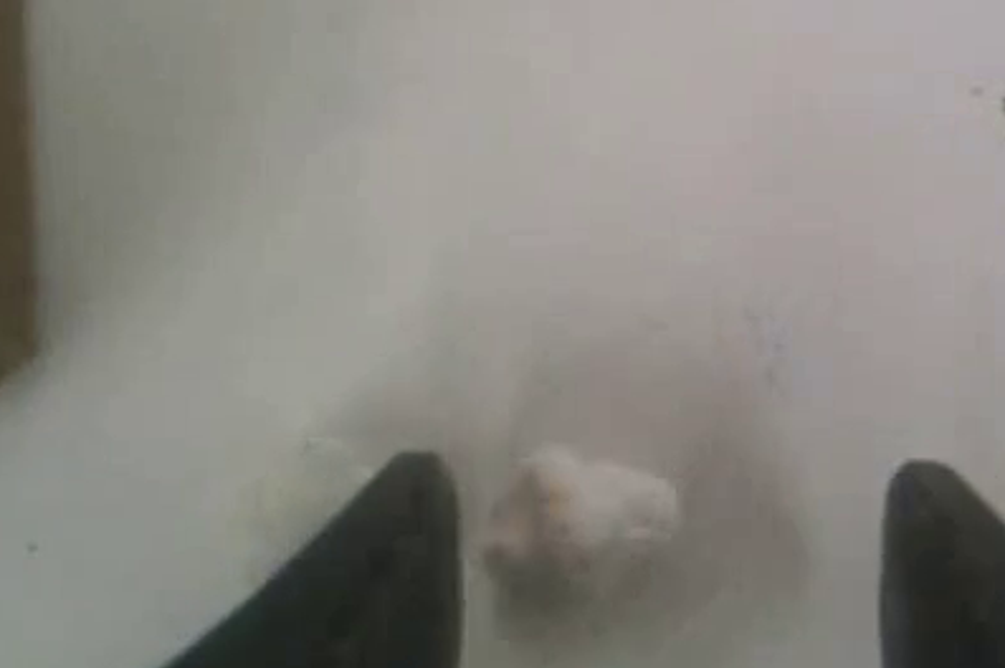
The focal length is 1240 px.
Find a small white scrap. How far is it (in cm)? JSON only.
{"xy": [578, 527], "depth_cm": 13.9}
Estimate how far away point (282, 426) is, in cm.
13.9
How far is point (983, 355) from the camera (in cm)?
14.3
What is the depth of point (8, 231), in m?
0.135
